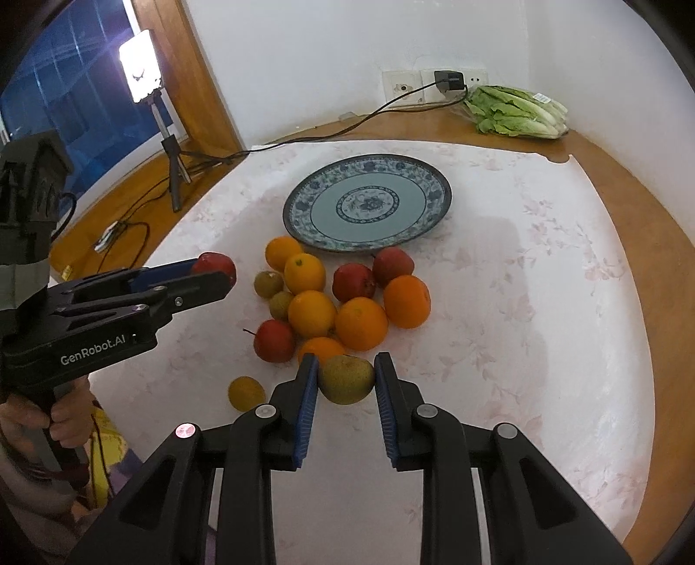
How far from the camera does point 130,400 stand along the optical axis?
190 mm

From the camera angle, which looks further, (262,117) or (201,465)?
(262,117)

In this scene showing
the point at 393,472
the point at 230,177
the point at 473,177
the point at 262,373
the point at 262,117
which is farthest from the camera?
the point at 262,117

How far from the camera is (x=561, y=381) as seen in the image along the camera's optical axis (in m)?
0.13

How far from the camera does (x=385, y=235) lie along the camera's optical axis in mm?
239

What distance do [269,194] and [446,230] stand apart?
0.778 ft

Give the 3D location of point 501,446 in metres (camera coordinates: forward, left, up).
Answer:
(0.059, -0.045, -0.044)

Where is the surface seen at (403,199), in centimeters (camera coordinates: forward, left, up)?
(26.7, -5.9, 9.8)

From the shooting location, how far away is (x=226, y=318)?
22.7 cm

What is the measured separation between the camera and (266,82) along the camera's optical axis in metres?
0.40

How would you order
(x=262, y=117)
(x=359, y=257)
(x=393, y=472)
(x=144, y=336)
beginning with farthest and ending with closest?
(x=262, y=117), (x=359, y=257), (x=393, y=472), (x=144, y=336)

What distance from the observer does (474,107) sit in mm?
363

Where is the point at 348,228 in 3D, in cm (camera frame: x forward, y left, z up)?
(25.6, -0.1, 6.2)

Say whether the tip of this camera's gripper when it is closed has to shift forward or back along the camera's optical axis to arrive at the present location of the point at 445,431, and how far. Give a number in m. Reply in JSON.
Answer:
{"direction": "back", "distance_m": 0.062}

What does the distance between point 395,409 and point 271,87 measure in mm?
589

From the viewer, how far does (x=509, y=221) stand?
226 mm

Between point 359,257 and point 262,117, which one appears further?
point 262,117

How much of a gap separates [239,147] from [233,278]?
0.48m

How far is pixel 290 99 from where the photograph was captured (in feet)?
1.46

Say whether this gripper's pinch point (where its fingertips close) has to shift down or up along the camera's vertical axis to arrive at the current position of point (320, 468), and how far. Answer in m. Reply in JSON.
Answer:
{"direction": "down", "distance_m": 0.074}

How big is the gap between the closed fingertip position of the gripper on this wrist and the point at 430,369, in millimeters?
67

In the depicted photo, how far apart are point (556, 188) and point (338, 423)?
0.35 metres

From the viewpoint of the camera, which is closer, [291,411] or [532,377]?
[291,411]

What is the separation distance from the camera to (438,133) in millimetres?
381

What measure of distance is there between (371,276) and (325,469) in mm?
136

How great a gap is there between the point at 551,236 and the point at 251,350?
0.962 ft

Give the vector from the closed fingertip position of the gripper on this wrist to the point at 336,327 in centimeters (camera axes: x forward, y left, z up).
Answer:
(4.7, 0.8, 1.4)
